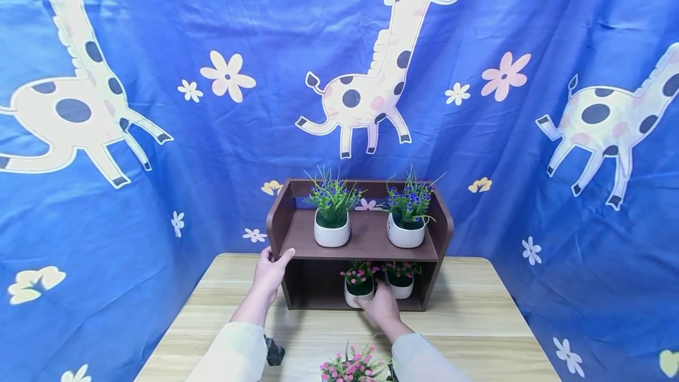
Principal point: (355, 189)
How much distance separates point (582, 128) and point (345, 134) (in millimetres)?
511

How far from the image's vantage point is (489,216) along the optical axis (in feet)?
2.704

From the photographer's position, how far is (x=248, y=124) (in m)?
0.584

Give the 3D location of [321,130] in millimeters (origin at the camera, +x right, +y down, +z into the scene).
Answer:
(-83, -159, 603)

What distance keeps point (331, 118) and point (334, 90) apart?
67 millimetres

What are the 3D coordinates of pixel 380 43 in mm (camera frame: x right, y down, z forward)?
(50, -320, 493)

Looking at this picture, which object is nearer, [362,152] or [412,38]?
[412,38]

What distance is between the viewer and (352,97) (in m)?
0.552

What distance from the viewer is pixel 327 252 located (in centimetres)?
59.5

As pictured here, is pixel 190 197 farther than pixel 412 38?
Yes

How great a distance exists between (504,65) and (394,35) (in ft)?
0.827

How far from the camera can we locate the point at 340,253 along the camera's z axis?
0.598m

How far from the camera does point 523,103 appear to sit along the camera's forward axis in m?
0.604

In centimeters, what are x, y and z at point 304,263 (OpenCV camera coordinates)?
(-16.7, 26.6, 82.1)

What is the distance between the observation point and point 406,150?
2.184ft

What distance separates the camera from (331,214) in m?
0.587

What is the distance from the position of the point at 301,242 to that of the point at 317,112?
1.136 ft

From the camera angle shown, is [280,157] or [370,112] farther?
[280,157]

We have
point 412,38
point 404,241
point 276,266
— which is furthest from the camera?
point 404,241

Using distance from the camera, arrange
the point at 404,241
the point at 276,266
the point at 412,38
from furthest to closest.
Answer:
the point at 404,241 > the point at 276,266 > the point at 412,38

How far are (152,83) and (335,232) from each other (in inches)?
20.93

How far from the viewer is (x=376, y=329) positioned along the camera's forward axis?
68.3cm

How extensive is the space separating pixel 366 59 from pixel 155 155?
1.779ft
